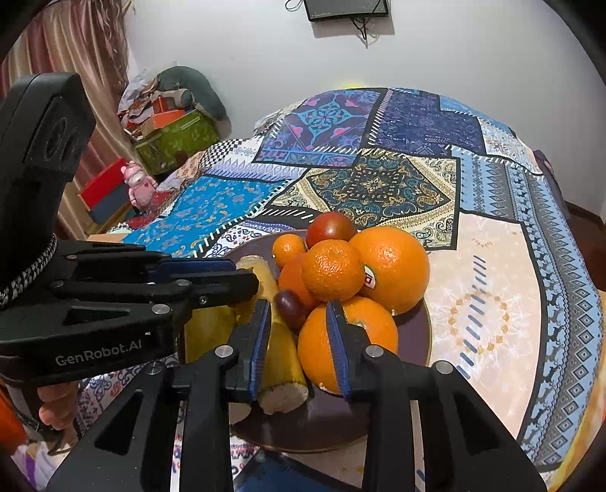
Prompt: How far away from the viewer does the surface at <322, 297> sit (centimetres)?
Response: Close to 13.4cm.

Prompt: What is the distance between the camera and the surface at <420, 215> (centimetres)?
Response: It's about 24.5cm away.

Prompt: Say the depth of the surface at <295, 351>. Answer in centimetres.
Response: 13.4cm, roughly.

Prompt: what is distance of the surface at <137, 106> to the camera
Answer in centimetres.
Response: 115.4cm.

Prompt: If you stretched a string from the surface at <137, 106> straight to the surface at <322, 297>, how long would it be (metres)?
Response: roughly 1.875m

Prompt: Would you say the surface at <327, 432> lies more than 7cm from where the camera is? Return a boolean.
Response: true

